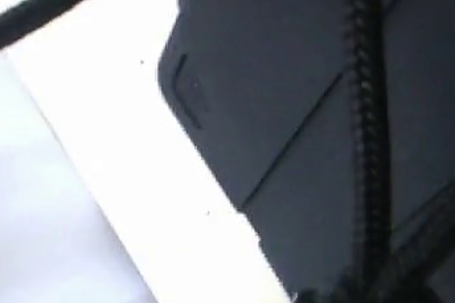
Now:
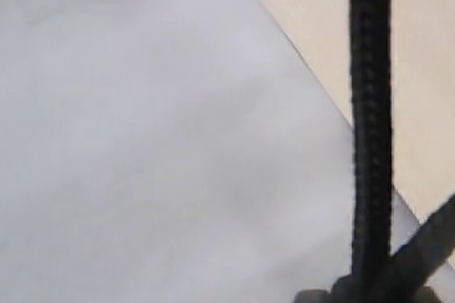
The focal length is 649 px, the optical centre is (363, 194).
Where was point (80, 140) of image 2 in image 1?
out of view
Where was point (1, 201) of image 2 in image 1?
out of view
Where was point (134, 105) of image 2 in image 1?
out of view
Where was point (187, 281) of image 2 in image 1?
out of view
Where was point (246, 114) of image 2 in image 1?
out of view
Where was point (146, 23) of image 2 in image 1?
out of view
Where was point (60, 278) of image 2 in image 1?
out of view
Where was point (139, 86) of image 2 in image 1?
out of view
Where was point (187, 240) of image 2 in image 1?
out of view
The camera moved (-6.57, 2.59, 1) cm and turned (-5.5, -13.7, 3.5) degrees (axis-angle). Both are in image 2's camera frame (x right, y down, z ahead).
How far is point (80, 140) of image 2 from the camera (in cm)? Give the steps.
Match in image 1: out of view, so can't triangulate
Depth ≈ 44.9 cm
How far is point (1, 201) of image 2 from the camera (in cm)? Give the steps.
Match in image 1: out of view, so can't triangulate
Depth ≈ 41.9 cm
